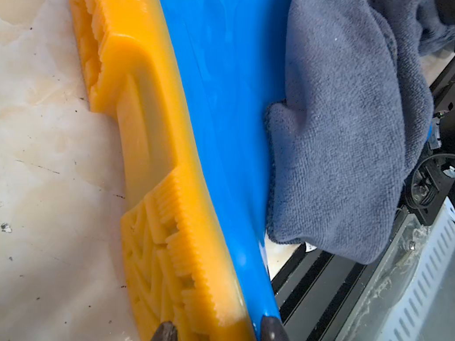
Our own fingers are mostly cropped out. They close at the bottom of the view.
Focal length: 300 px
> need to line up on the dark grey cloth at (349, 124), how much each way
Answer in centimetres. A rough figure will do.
8 right; 4 up
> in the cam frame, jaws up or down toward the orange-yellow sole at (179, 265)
up
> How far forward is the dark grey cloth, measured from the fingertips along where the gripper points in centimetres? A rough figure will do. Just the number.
10
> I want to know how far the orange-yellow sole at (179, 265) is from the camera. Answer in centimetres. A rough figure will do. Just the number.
10
